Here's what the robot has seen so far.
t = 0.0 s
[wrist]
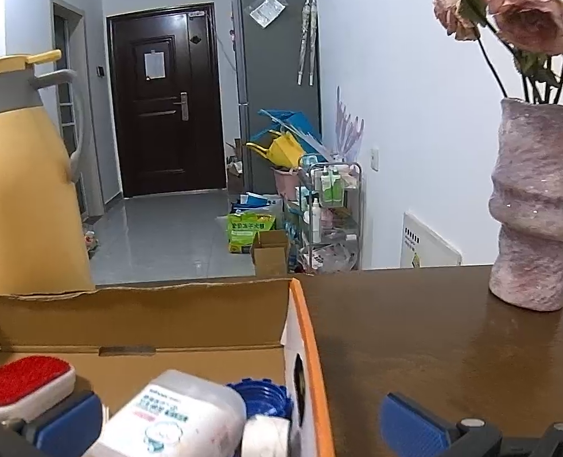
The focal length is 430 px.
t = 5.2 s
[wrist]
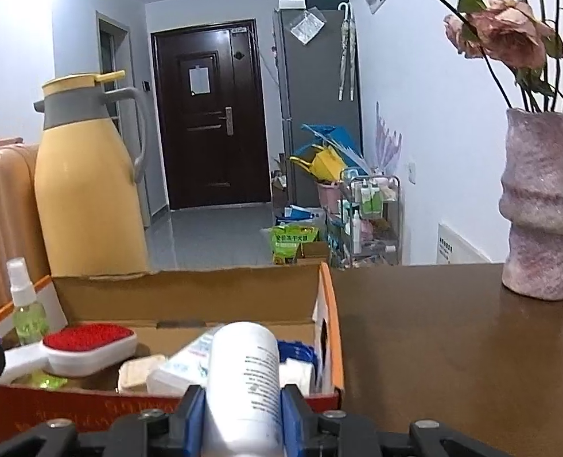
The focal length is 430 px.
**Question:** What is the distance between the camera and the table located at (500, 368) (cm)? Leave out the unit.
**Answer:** 35.0

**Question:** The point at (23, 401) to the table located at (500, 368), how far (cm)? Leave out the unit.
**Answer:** 40.4

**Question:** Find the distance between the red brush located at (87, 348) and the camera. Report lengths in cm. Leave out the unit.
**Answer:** 31.3

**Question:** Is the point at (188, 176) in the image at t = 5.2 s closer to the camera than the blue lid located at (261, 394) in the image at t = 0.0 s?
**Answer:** No.

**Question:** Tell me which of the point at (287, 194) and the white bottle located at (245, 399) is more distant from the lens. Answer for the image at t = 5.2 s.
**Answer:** point at (287, 194)

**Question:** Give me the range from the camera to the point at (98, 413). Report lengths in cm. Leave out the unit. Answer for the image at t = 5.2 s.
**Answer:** 23.5

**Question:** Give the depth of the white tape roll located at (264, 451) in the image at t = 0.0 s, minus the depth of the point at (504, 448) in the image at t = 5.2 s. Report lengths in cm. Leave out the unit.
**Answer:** -4.1

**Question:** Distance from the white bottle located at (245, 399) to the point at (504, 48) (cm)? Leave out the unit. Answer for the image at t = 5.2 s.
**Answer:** 36.7

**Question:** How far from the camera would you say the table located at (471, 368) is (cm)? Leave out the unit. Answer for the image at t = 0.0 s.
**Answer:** 34.7

